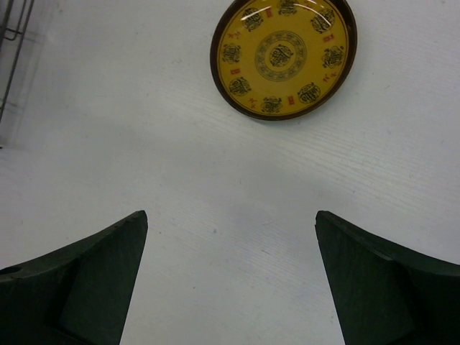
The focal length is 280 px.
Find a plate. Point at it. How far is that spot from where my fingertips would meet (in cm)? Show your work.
Where the fingertips would meet: at (229, 218), depth ≈ 14.9 cm
Plate: at (283, 53), depth ≈ 29.9 cm
Ahead = object depth − fingertip depth = 29.9 − 14.9 = 15.0 cm
Right of the fingertips ≈ 5.5 cm
Down from the fingertips ≈ -15.2 cm
Straight-line distance = √(ahead² + right² + down²) = √(15.0² + 5.5² + (-15.2)²) = 22.1 cm
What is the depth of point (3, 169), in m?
0.423
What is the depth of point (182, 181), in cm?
34.1
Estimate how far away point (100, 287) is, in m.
0.098
